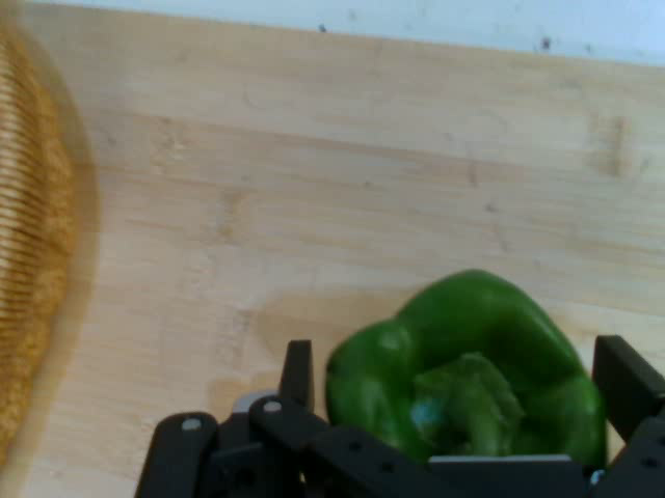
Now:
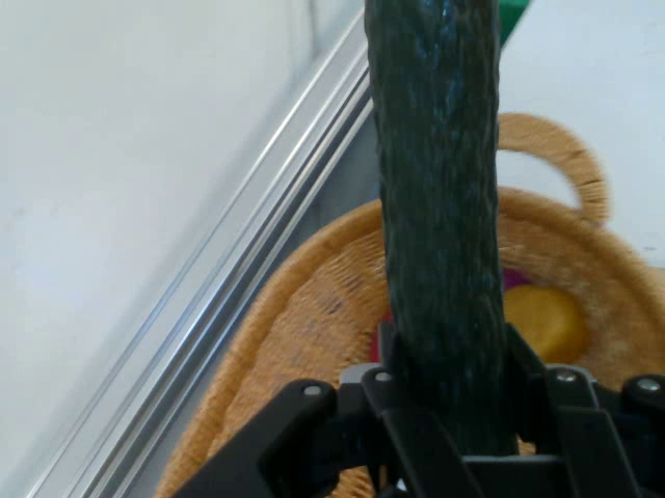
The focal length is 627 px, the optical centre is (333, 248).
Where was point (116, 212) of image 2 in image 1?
out of view
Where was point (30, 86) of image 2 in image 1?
out of view
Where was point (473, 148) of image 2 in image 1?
out of view
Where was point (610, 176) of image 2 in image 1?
out of view
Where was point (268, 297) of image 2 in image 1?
out of view
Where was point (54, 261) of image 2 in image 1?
out of view
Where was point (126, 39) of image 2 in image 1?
out of view
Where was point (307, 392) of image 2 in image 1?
on the gripper
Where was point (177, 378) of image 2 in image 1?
out of view
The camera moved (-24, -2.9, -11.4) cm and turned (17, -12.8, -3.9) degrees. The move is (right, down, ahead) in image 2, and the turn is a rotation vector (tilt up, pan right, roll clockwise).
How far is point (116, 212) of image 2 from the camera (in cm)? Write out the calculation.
Match in image 1: out of view, so can't triangulate
Depth by eye ~ 49.7 cm
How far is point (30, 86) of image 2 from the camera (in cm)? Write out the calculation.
Match in image 1: out of view, so can't triangulate
Depth by eye ~ 41.0 cm
